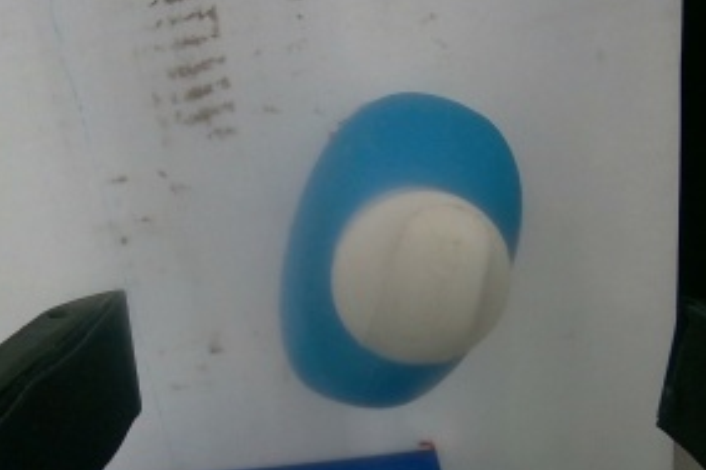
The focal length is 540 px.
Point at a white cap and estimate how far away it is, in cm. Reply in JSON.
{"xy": [418, 254], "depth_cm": 8.9}
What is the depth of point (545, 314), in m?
0.297
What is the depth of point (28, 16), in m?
0.257
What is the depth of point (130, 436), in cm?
31.5
